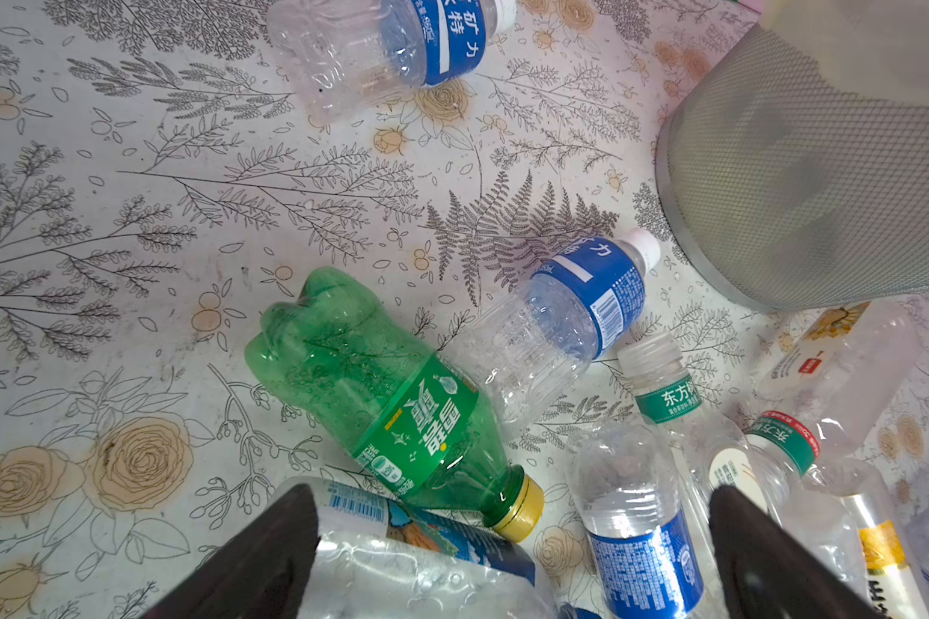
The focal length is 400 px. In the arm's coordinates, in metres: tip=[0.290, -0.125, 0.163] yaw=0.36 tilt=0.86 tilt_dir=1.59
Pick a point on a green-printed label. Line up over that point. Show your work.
Green-printed label: at (402, 447)
Going straight down, the gripper lands at: (432, 470)
Offset right in the picture ≈ -0.014 m
Offset up in the picture ≈ 0.009 m
Picture right, in the arm's axes = (cos(yaw), sin(yaw)) = (cos(0.36), sin(0.36)) = (0.936, 0.352)
Picture up, in the arm's axes = (-sin(yaw), cos(yaw)) = (-0.352, 0.936)
Move = offset right * picture right + offset up * picture up = -0.014 * (0.936, 0.352) + 0.009 * (-0.352, 0.936) = (-0.016, 0.003) m
Target = tip + move = (0.290, -0.125) + (-0.016, 0.003) = (0.274, -0.122) m
Distance to move = sqrt((-0.016)^2 + 0.003^2) = 0.016 m
Lined up before the move (within 0.02 m)? 0.016 < 0.02, so yes
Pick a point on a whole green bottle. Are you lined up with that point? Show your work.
Whole green bottle: at (334, 359)
Going straight down, the gripper lands at: (432, 470)
Offset right in the picture ≈ -0.045 m
Offset up in the picture ≈ 0.045 m
Picture right, in the arm's axes = (cos(yaw), sin(yaw)) = (cos(0.36), sin(0.36)) = (0.936, 0.352)
Picture up, in the arm's axes = (-sin(yaw), cos(yaw)) = (-0.352, 0.936)
Move = offset right * picture right + offset up * picture up = -0.045 * (0.936, 0.352) + 0.045 * (-0.352, 0.936) = (-0.058, 0.026) m
Target = tip + move = (0.290, -0.125) + (-0.058, 0.026) = (0.232, -0.099) m
Distance to move = sqrt((-0.058)^2 + 0.026^2) = 0.064 m
Lined up (within 0.02 m)? 0.064 >= 0.02, so no
